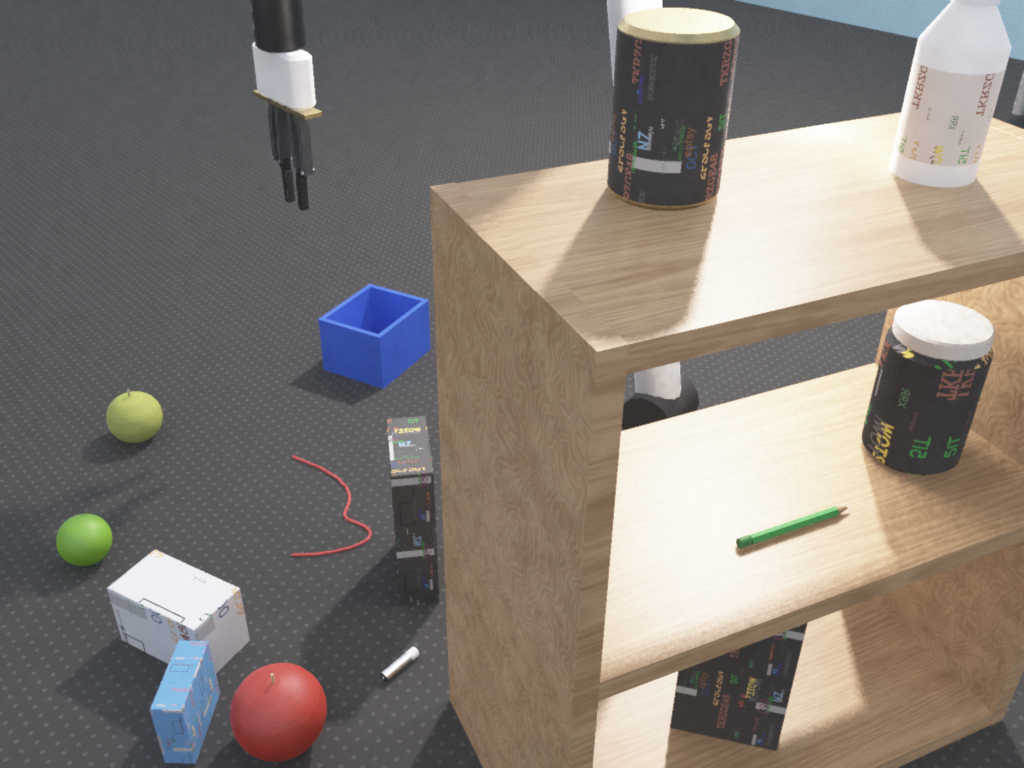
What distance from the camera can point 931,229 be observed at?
0.612 meters

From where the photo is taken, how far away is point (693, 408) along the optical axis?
1.033 m

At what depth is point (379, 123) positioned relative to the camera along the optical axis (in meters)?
2.363

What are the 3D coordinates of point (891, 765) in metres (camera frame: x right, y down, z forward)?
(0.337, 0.339, 0.879)

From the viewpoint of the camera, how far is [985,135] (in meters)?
0.660

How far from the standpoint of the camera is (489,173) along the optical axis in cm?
209.6

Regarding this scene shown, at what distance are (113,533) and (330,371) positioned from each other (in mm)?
402

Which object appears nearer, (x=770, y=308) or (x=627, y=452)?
(x=770, y=308)

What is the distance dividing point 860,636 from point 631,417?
0.316 m

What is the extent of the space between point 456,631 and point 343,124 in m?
1.745

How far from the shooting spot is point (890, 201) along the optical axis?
649 millimetres

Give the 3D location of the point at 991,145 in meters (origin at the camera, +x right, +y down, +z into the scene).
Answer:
(0.360, -0.179, 0.741)

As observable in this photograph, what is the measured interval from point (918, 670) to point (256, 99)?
2.122 m

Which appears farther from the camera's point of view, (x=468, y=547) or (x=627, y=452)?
(x=627, y=452)

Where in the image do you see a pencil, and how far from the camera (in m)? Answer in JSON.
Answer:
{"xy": [789, 526], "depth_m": 0.744}

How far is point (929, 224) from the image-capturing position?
61.8 cm

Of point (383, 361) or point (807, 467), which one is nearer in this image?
point (807, 467)

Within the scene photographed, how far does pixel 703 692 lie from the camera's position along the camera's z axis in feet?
2.829
